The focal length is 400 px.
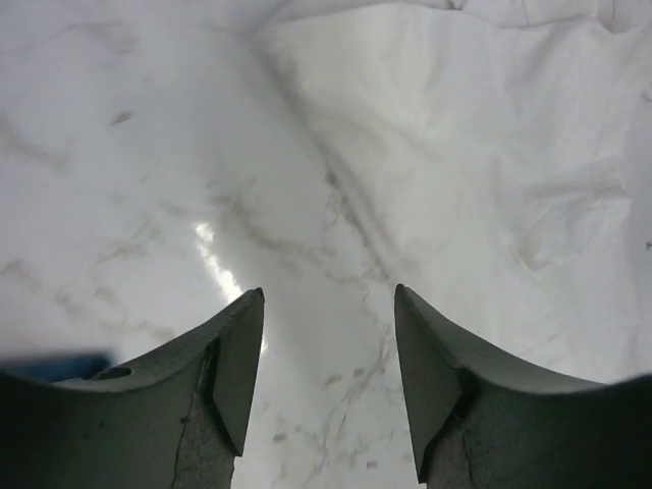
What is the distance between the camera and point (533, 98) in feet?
0.875

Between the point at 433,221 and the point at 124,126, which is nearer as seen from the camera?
the point at 124,126

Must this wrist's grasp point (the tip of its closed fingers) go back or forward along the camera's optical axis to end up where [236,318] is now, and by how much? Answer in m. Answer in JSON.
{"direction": "back", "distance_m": 0.039}

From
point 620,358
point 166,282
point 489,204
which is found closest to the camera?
point 166,282

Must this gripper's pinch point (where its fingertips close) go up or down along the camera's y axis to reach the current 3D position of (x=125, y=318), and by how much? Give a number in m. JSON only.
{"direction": "down", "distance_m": 0.030}

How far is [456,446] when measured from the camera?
0.077 metres

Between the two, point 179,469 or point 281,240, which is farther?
point 281,240

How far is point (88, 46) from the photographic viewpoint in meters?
0.223

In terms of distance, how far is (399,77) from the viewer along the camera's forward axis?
0.264m

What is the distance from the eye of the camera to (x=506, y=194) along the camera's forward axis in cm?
28.0

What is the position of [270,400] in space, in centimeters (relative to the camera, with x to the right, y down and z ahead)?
(-4.6, 11.7, 30.1)

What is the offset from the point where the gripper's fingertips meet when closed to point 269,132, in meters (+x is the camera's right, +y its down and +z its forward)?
(-0.038, -0.090, 0.106)

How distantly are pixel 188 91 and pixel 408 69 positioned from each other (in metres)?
0.141

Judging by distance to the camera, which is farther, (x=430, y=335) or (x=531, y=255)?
(x=531, y=255)

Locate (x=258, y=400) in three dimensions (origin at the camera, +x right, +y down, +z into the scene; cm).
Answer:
(-5.5, 11.6, 29.9)

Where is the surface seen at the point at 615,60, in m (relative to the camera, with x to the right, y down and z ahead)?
(0.200, -0.131, 0.279)

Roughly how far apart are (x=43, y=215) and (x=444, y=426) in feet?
0.843

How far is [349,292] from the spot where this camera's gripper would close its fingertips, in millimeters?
146

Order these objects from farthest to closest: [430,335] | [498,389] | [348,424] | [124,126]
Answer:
1. [348,424]
2. [124,126]
3. [430,335]
4. [498,389]

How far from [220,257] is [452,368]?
0.213 meters

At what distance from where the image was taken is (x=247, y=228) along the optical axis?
26.7 cm

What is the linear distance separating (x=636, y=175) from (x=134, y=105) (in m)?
0.370

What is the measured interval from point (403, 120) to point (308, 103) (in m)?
0.066

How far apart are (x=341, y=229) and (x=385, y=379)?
12.9 centimetres

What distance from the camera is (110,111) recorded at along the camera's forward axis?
233mm

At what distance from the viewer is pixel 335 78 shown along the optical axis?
25.6 centimetres

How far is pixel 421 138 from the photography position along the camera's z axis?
0.908 ft
